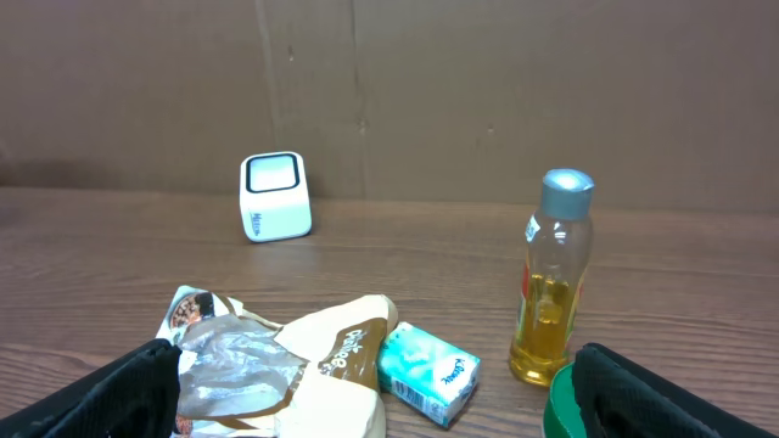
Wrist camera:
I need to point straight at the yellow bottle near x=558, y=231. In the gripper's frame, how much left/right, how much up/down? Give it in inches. 4.5 to the right, 1.8 down
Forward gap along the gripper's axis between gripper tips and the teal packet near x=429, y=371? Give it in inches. 5.8
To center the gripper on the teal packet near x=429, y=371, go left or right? right
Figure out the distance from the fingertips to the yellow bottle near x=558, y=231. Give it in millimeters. 204
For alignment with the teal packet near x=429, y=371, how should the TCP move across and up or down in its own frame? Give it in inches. 1.2 to the right, 6.1 down
